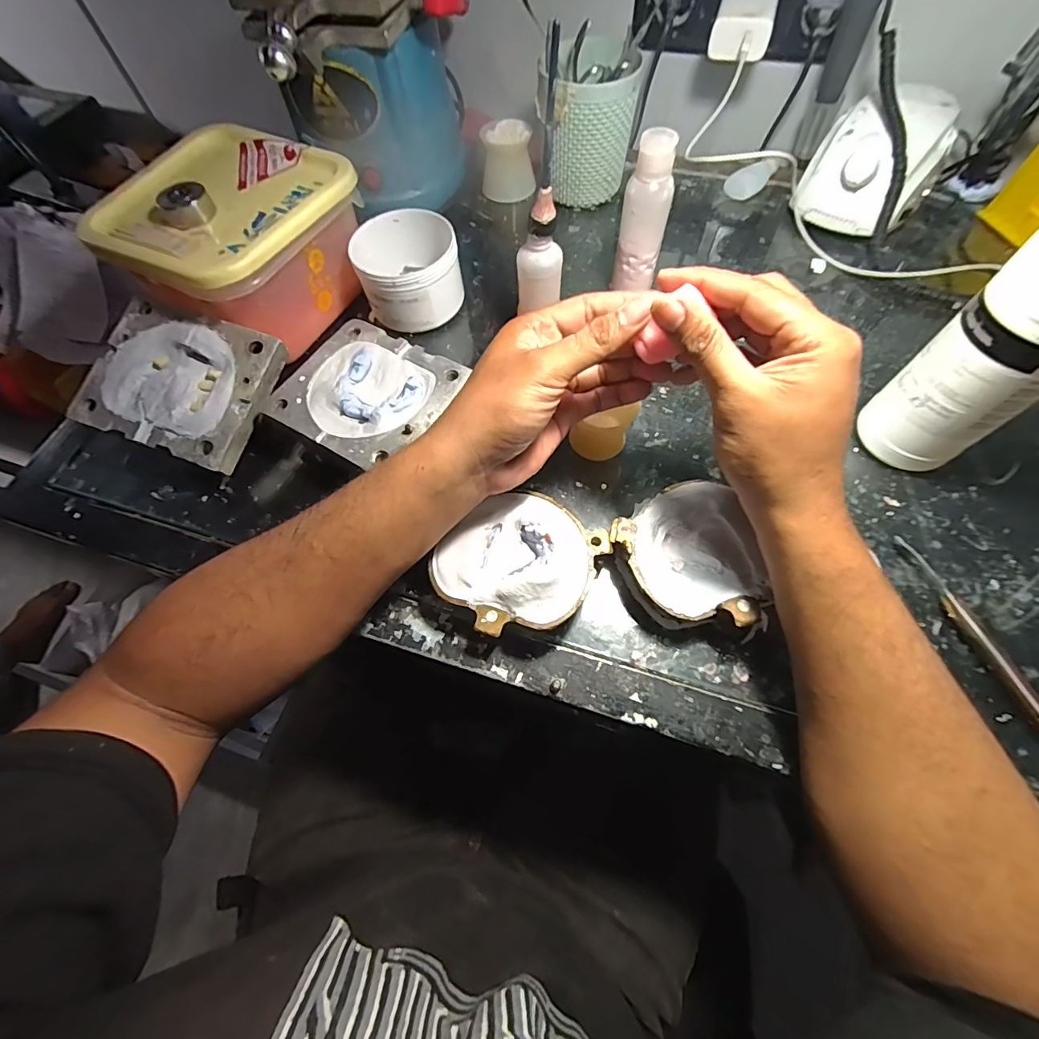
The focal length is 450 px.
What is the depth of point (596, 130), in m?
0.415
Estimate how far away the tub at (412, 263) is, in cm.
41.7
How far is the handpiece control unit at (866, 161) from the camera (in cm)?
44.2
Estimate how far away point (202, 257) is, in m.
0.351
